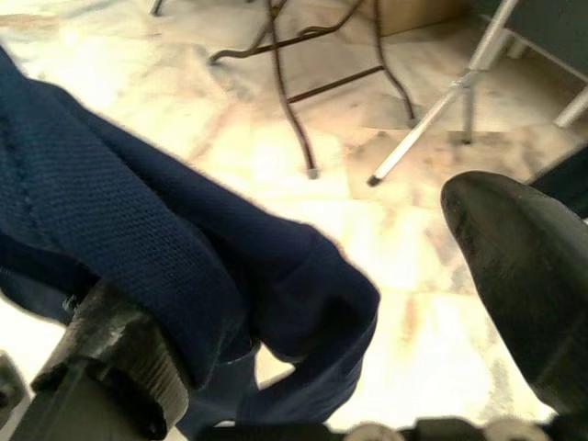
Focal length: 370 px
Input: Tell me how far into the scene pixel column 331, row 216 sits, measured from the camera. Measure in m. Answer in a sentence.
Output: The range from the camera to pixel column 331, row 216 is 0.914m.
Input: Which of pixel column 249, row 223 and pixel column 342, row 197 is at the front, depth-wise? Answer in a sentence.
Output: Pixel column 249, row 223 and pixel column 342, row 197 differ in depth, and the closer of them is pixel column 249, row 223.
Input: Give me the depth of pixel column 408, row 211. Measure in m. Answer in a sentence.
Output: From the look of it, pixel column 408, row 211 is 0.954m from the camera.
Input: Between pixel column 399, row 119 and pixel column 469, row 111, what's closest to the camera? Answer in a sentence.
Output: Of pixel column 399, row 119 and pixel column 469, row 111, the one in front from the camera's view is pixel column 469, row 111.
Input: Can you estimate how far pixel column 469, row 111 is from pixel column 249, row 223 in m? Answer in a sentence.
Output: Between pixel column 249, row 223 and pixel column 469, row 111, the distance is 1.086m.
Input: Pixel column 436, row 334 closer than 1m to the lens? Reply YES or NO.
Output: YES
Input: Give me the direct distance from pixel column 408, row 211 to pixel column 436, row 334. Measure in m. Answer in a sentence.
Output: The Euclidean distance from pixel column 408, row 211 to pixel column 436, row 334 measures 0.314m.
